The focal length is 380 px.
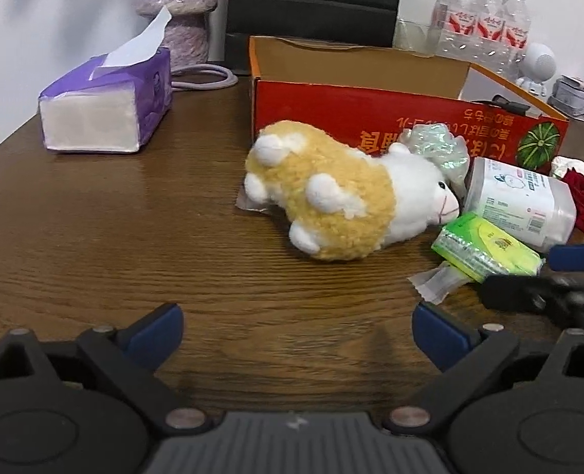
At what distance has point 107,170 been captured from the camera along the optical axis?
0.29 meters

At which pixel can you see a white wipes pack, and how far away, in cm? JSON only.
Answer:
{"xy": [523, 196], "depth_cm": 22.9}

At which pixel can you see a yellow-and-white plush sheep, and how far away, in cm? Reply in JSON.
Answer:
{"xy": [344, 196], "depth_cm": 18.8}

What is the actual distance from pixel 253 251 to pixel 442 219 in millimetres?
121

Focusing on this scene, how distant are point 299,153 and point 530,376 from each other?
0.546 feet

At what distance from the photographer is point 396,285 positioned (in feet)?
0.70

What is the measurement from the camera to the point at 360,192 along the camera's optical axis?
19.0 centimetres

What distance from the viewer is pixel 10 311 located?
16.7 centimetres

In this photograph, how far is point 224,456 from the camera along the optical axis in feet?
0.17

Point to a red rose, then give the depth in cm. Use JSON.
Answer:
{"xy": [582, 196], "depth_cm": 26.5}

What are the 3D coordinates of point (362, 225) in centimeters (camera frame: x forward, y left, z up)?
(19.6, -3.6, 0.6)

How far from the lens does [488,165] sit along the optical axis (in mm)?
257

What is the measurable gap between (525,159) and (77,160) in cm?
43.2

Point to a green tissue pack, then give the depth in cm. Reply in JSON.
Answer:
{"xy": [487, 250], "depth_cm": 20.3}

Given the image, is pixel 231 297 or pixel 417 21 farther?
pixel 417 21

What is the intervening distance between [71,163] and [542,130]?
17.67 inches

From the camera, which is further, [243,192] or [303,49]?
[303,49]

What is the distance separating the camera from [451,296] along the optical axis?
0.670 feet

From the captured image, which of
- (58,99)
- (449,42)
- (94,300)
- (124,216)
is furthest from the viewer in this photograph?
(449,42)

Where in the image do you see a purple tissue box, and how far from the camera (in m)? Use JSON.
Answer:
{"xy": [107, 108], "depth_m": 0.282}

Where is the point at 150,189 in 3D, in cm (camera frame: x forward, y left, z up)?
(27.2, 10.6, 3.5)

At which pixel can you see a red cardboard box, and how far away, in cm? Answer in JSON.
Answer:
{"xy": [384, 114], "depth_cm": 29.2}

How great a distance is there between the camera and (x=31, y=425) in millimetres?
50
